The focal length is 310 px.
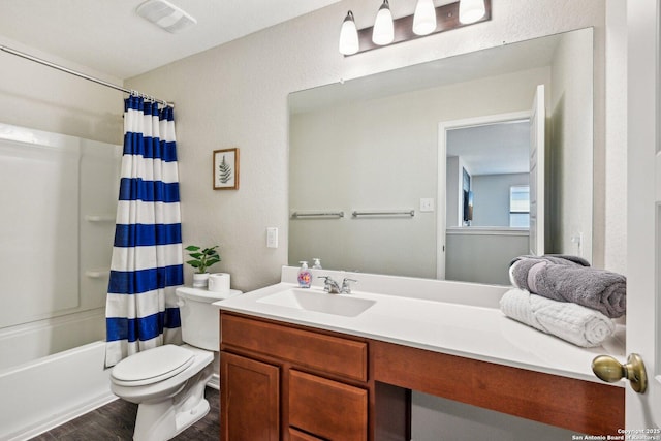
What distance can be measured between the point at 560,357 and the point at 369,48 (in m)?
1.54

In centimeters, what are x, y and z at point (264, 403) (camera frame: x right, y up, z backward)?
(-27, -74, -128)

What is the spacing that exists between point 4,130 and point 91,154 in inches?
19.5

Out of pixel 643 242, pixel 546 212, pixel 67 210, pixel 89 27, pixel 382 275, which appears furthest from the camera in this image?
pixel 67 210

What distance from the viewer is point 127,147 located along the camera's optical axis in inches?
80.9

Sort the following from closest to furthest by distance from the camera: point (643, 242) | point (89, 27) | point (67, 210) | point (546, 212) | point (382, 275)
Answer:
point (643, 242) < point (546, 212) < point (382, 275) < point (89, 27) < point (67, 210)

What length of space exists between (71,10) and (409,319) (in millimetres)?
2460

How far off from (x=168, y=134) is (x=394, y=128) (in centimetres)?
167

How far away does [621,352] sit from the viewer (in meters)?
0.88

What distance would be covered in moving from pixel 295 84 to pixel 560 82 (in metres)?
1.30

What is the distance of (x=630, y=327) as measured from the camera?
0.62 meters

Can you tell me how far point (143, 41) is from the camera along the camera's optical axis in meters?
2.11

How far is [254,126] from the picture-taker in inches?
79.4

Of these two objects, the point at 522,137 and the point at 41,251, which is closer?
the point at 522,137

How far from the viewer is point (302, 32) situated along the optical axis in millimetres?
1837

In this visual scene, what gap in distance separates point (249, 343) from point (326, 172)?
984 mm

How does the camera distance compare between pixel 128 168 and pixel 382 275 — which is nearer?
pixel 382 275

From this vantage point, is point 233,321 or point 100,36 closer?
point 233,321

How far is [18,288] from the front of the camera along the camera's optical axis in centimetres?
209

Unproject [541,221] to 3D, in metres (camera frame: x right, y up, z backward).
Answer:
(0.86, 0.00, -1.28)

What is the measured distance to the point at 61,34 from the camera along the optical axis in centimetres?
204

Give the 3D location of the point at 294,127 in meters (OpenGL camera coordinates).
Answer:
(-0.21, 0.56, -1.88)

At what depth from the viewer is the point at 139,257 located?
2049 mm
